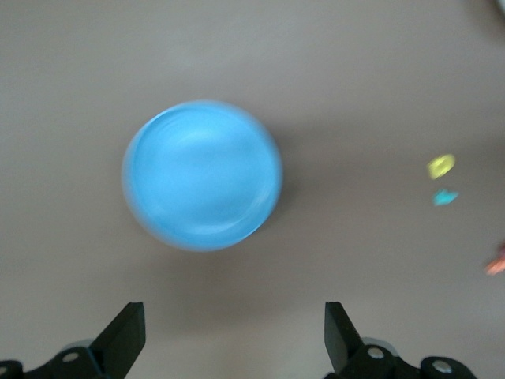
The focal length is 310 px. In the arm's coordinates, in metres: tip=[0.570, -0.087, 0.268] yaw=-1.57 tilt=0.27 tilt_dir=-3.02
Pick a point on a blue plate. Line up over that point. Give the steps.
Blue plate: at (202, 169)
Where the gripper would land: (240, 170)
Offset right in the image ≈ -0.051 m
Offset up in the image ≈ 0.003 m
Image right, in the arm's axes = (cos(yaw), sin(yaw)) = (cos(-1.57), sin(-1.57)) = (0.001, -1.000)
Image up, in the arm's axes = (-sin(yaw), cos(yaw)) = (1.000, 0.001)
Move = offset right * image right + offset up * image up = -0.051 * (0.001, -1.000) + 0.003 * (1.000, 0.001) = (0.003, 0.051) m
Goal = tip + move = (0.570, -0.087) + (0.003, 0.051) = (0.573, -0.036) m
Distance to move = sqrt(0.003^2 + 0.051^2) = 0.051 m
Lined up already (within 0.02 m)? 0.051 >= 0.02, so no
